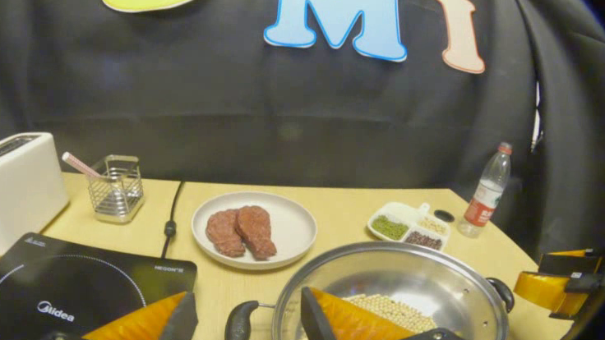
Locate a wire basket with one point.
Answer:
[117, 188]

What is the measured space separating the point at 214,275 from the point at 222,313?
0.075m

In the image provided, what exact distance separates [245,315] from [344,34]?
2.090 ft

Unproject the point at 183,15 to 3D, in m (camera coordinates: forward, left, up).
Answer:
(0.442, 0.242, 0.394)

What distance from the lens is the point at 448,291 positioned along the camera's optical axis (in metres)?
0.294

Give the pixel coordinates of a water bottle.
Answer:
[487,191]

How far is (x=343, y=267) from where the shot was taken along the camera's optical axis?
1.018 ft

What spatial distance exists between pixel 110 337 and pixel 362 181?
69.7cm

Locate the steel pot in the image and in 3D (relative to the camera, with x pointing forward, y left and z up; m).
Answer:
(394, 294), at (0.313, -0.137, -0.192)

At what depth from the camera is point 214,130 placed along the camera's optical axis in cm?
57.9

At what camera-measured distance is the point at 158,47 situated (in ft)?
1.509

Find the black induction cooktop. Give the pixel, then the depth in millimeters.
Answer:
(53, 294), 154 millimeters

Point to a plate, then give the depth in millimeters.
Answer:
(293, 227), 474 millimeters

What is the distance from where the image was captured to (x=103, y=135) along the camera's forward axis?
506 millimetres

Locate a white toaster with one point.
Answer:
[6,191]

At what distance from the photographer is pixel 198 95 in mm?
534

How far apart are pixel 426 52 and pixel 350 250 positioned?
62.9 cm

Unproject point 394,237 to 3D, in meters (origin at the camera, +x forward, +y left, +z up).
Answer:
(0.455, -0.174, -0.140)

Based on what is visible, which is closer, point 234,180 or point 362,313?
point 362,313

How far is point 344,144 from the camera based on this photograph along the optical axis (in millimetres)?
668

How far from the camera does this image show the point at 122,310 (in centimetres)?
18.1

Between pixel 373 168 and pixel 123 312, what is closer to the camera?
pixel 123 312

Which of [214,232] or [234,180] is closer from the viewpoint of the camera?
[214,232]
